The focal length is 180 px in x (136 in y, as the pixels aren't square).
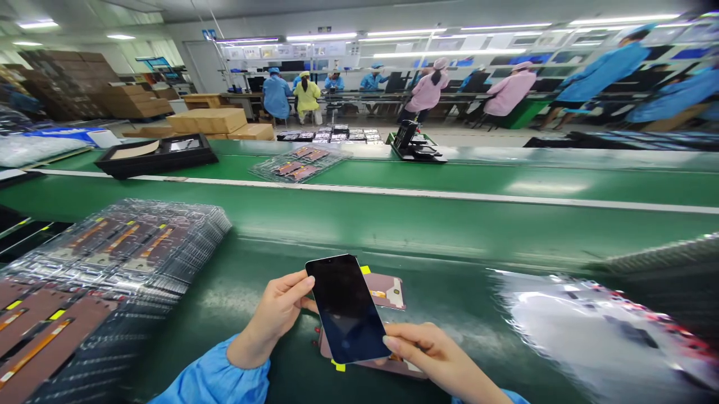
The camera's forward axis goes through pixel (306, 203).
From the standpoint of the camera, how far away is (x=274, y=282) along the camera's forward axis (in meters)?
0.26

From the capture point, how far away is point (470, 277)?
0.38 meters

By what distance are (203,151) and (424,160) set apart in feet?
3.48

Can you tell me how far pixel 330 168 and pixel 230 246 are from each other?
1.920ft

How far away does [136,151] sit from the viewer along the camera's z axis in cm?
81.9

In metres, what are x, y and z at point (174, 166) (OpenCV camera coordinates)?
(-0.616, -0.230, 0.826)

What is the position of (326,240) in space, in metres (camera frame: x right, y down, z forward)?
(0.055, 0.134, 0.475)

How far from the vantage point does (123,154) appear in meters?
0.81

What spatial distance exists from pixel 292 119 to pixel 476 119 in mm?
3977

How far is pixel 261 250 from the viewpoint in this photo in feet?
1.47

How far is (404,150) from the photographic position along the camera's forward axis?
105.5 cm

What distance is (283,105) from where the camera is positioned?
334.7cm

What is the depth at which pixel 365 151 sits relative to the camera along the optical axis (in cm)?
97.2

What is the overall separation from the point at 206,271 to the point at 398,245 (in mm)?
475

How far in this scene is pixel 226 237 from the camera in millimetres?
490

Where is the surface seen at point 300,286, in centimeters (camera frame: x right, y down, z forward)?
(-0.7, 15.2, 24.3)

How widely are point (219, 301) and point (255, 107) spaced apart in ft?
16.03
